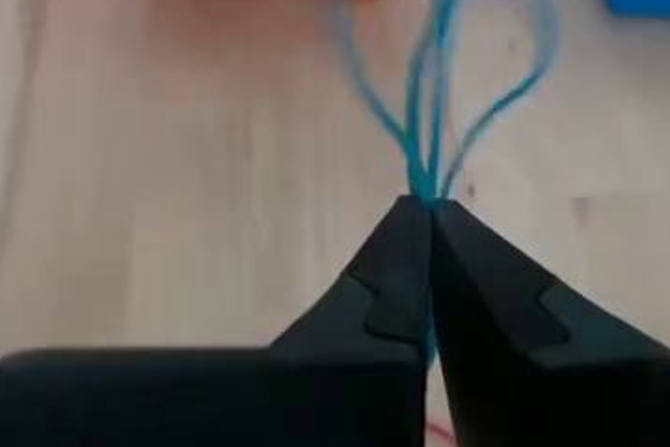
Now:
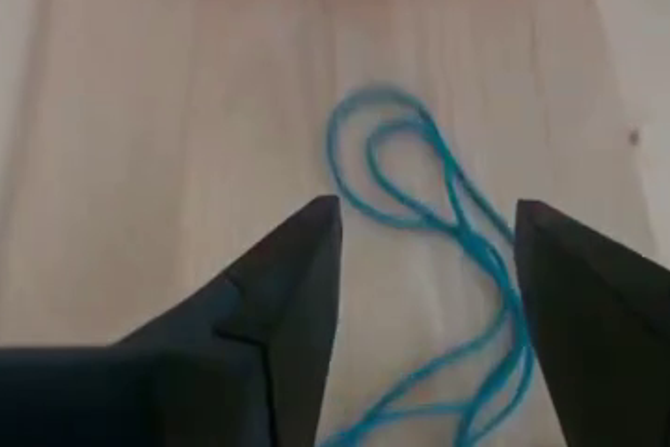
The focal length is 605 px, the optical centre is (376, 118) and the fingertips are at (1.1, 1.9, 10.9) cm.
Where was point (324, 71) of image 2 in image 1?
[243, 145]
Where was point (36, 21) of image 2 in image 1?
[19, 105]
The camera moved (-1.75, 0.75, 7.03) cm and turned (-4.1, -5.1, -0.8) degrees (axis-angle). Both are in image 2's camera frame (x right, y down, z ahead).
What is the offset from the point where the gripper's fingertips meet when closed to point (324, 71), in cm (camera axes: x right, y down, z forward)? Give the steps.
Same point in image 1: (243, 145)
Lens distortion: small
With the camera's turn undone = (243, 145) rotated by (4.1, 5.1, 0.8) degrees = (299, 100)
Disparity in y = 100 - 71 = 29 px
Pixels from centre = 100 - 118 = -18 px
Depth = (focal length * move down - pixels from centre * move ahead) / disparity = (605 * 0.75 - (-18) * 7.03) / 29 = (453.75 - (-126.54)) / 29 = 580.29 / 29 = 20.0 cm
Right of the camera = (x - centre x) * depth / focal length = (324 - 376) * 20.0 / 605 = -1.7 cm
Down from the camera = (y - centre y) * depth / focal length = (71 - 118) * 20.0 / 605 = -1.6 cm
From the fingertips = (right, down, depth) - fingertips = (-1.7, -1.6, 20.0) - (1.1, 1.9, 10.9) = (-2.8, -3.5, 9.1) cm
Between the fingers? no
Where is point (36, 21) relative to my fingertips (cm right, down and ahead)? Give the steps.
Same point in image 1: (19, 105)
Lens distortion: small
With the camera's turn undone = (19, 105) rotated by (4.1, 5.1, 0.8) degrees = (87, 59)
Disparity in x = 87 - 36 = 51 px
Pixels from centre = 87 - 376 = -289 px
Depth = (focal length * move right - pixels from centre * move ahead) / disparity = (605 * (-1.75) - (-289) * 7.03) / 51 = (-1058.75 - (-2031.67)) / 51 = 972.92 / 51 = 19.1 cm
Right of the camera = (x - centre x) * depth / focal length = (36 - 376) * 19.1 / 605 = -10.7 cm
Down from the camera = (y - centre y) * depth / focal length = (21 - 118) * 19.1 / 605 = -3.1 cm
From the fingertips = (right, down, depth) - fingertips = (-10.7, -3.1, 19.1) - (1.1, 1.9, 10.9) = (-11.8, -5.0, 8.2) cm
Between the fingers? no
